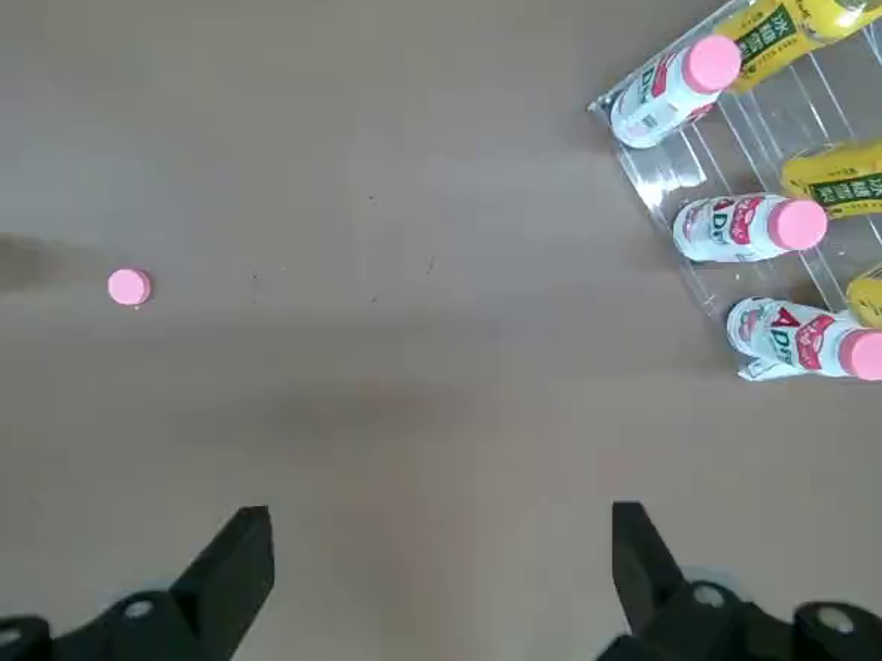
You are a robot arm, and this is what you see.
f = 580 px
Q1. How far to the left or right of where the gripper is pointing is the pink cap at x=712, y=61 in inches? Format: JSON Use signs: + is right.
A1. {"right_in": 7.1}

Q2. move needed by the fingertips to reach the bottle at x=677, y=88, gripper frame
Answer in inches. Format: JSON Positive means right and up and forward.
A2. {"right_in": 6.4, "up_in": 7.5, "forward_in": 12.6}

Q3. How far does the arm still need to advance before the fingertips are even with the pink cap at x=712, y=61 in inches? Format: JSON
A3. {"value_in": 11.5}

